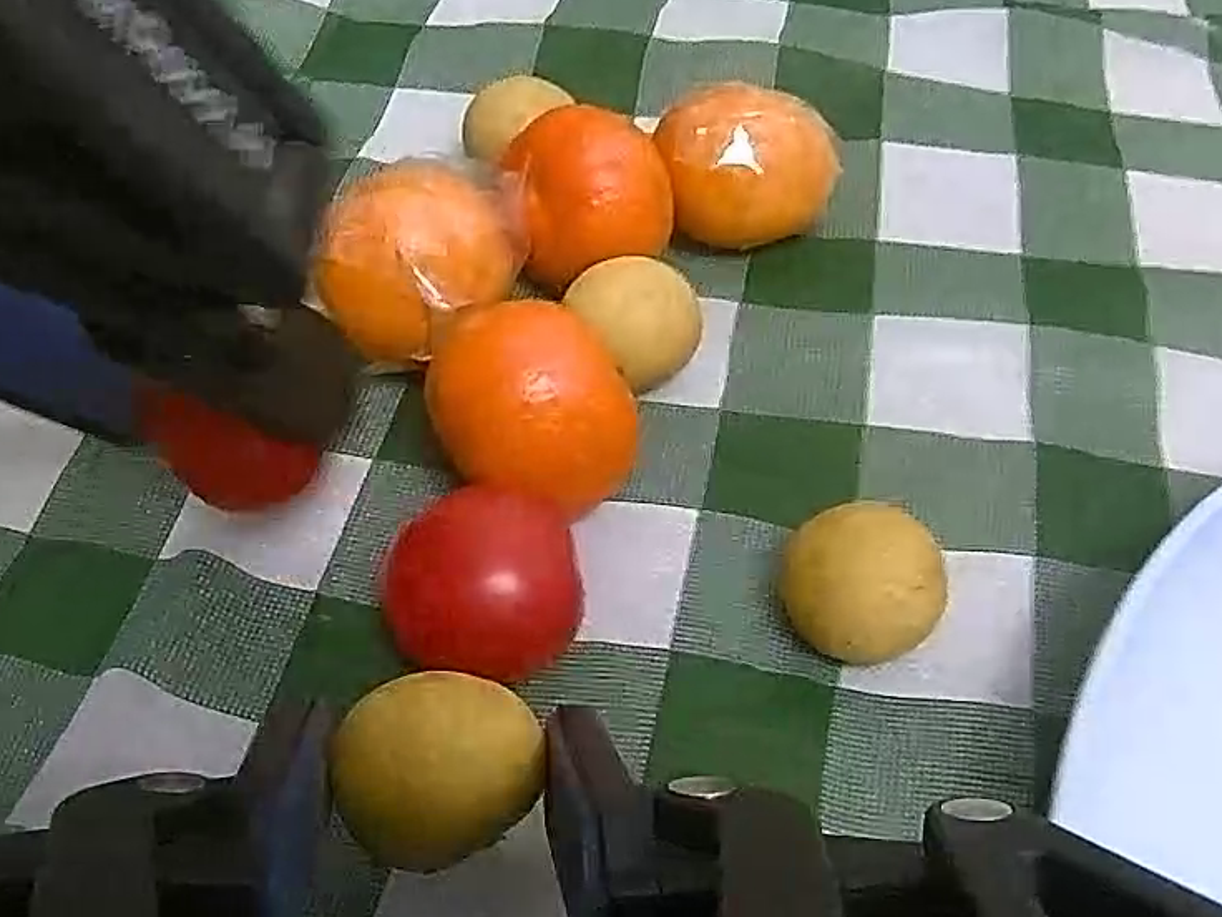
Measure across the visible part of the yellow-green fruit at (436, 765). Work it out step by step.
Real span ≈ 2.1 cm
Edge pixels: (393, 682), (480, 848)
Apparent span = √((480 − 393)² + (848 − 682)²) = 187 px
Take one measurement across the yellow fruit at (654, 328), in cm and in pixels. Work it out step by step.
Real span ≈ 2.5 cm
Edge pixels: (602, 263), (684, 365)
Apparent span = √((684 − 602)² + (365 − 263)²) = 131 px
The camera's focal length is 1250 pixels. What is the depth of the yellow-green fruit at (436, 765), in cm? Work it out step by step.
Distance = focal length × real span / apparent span = 1250 × 2.1 / 187 = 14.0 cm
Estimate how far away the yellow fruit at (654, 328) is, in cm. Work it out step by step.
Distance = focal length × real span / apparent span = 1250 × 2.5 / 131 = 23.9 cm
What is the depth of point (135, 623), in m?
0.209
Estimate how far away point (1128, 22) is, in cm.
30.1
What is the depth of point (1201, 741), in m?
0.162
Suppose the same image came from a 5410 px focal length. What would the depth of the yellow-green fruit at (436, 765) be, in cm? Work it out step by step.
Distance = focal length × real span / apparent span = 5410 × 2.1 / 187 = 60.8 cm
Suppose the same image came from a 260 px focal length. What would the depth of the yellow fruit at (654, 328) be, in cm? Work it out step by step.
Distance = focal length × real span / apparent span = 260 × 2.5 / 131 = 5.0 cm
